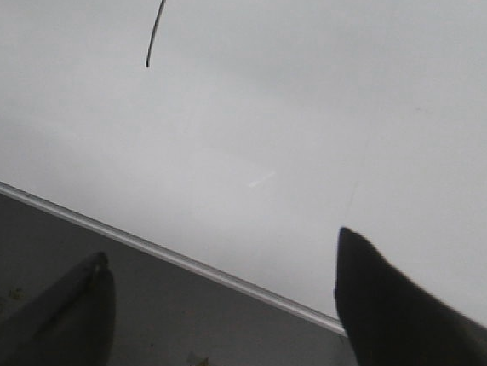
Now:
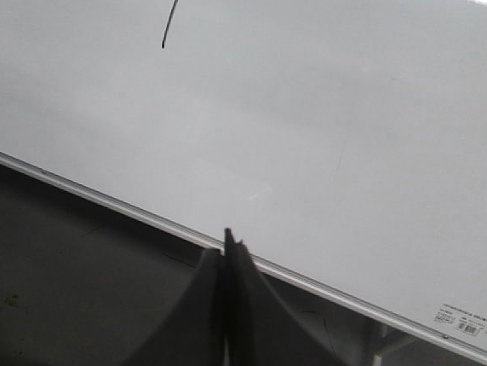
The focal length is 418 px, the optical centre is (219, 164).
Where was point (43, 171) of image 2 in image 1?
[27, 193]
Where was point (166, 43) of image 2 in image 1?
[151, 60]
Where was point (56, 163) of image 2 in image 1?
[40, 185]
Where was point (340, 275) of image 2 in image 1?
hidden
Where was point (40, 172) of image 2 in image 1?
[24, 194]
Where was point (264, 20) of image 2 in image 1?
[265, 35]
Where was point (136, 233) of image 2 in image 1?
hidden
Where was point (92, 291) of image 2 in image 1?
hidden
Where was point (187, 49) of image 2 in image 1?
[176, 67]
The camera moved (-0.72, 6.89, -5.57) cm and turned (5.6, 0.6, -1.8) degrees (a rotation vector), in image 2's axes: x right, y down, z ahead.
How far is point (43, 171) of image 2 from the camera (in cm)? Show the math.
In image 1: (27, 193)
Lens distortion: small
With the camera's turn undone = (27, 193) rotated by (-5.6, -0.6, 1.8) degrees = (18, 228)
Shift in y = 228 - 171 = 57 px
Pixels from centre = 228 - 164 = 64 px
Depth = (focal length * move down - pixels from centre * move ahead) / shift = (418 * 6.89 - 64 * (-5.57)) / 57 = (2880.02 - (-356.48)) / 57 = 3236.5 / 57 = 56.8 cm
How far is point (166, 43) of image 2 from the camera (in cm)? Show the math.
In image 1: (151, 60)
Lens distortion: small
With the camera's turn undone = (151, 60) rotated by (-5.6, -0.6, 1.8) degrees = (150, 100)
Shift in y = 100 - 43 = 57 px
Pixels from centre = 100 - 164 = -64 px
Depth = (focal length * move down - pixels from centre * move ahead) / shift = (418 * 6.89 - (-64) * (-5.57)) / 57 = (2880.02 - 356.48) / 57 = 2523.54 / 57 = 44.3 cm
